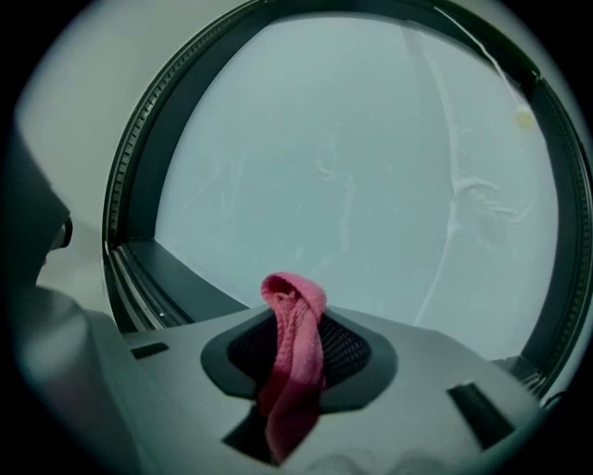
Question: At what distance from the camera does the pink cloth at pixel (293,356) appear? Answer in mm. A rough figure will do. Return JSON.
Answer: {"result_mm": 66}

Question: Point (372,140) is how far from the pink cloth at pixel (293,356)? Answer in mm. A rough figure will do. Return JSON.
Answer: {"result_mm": 179}

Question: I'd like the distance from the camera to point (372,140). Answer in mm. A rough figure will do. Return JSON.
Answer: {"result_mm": 107}

